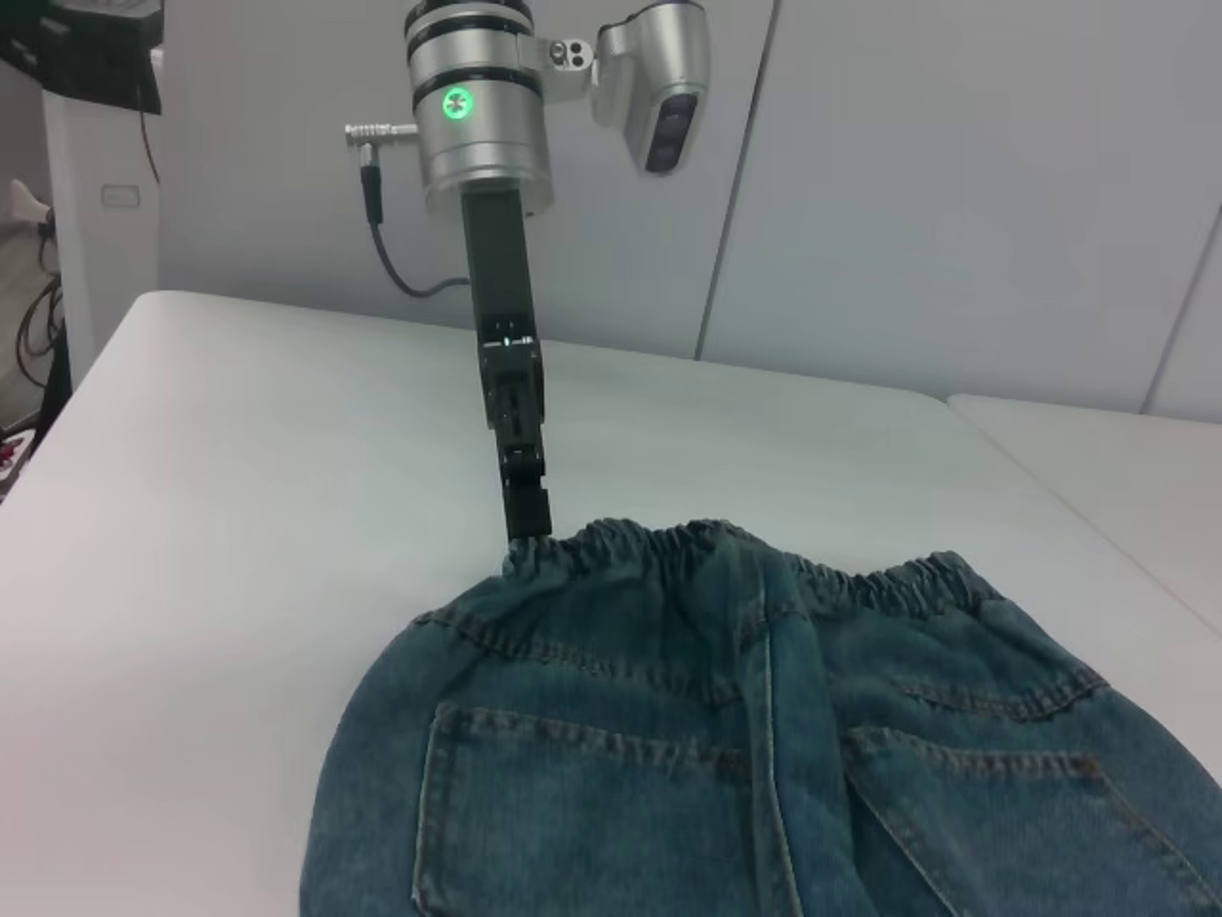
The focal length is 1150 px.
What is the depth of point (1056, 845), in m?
0.398
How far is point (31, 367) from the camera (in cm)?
159.5
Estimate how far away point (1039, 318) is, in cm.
92.8
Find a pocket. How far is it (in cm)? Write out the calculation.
Location: (548, 816)
Edges: (421, 810), (749, 810)
Size in the image = 749 - 421 = 328 px
Real size ~ 10.8 cm
Depth = focal length * real size / size in the image = 1150 * 10.8 / 328 = 37.9 cm
